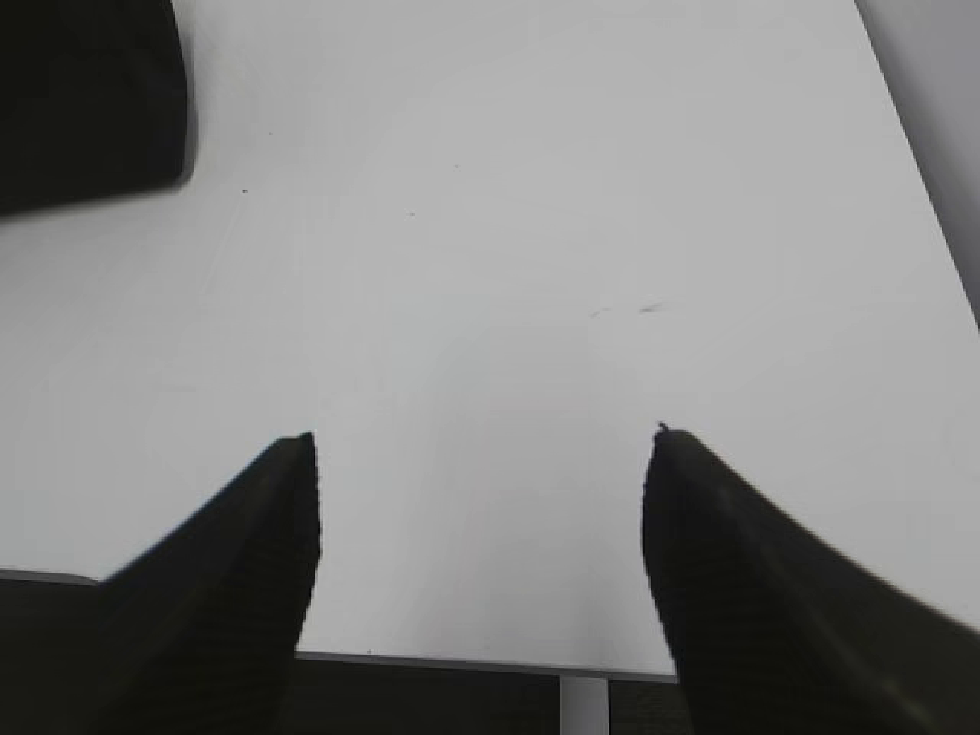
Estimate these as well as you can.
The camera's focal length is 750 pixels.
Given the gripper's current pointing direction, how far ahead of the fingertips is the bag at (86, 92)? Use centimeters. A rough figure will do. 30
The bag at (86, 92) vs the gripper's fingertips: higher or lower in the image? higher
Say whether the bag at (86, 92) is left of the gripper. yep
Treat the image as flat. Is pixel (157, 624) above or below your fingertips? below
